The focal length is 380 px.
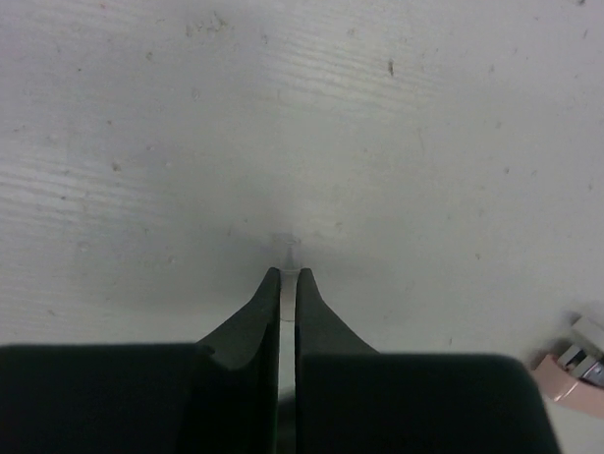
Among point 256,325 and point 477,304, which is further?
point 477,304

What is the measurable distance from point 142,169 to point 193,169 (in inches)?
0.67

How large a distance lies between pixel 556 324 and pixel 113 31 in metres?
0.223

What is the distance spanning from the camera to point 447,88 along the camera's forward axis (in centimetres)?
13.6

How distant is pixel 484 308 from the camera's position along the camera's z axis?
174 mm

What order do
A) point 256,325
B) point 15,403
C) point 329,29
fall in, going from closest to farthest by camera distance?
point 15,403 → point 256,325 → point 329,29

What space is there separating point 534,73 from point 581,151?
0.135 feet

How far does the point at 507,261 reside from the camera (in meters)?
0.167

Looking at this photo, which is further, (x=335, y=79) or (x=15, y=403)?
(x=335, y=79)

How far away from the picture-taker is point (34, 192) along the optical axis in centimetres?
12.9

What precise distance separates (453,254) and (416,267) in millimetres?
17

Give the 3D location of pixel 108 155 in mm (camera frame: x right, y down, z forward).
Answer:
(-64, -24, 128)

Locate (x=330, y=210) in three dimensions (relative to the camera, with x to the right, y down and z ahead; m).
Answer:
(0.011, -0.006, 0.146)

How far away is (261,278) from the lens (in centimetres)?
15.2

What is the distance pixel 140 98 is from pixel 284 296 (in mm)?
88

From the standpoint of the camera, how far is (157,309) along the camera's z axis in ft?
0.494

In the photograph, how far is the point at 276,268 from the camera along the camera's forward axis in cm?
15.2

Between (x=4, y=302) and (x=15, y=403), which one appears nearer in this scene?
(x=15, y=403)

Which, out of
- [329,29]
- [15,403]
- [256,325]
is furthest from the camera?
[329,29]

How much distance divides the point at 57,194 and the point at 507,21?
165mm

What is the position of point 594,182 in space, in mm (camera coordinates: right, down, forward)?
(124, -19, 159)

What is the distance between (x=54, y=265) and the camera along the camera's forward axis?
139mm

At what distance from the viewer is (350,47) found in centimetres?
12.7
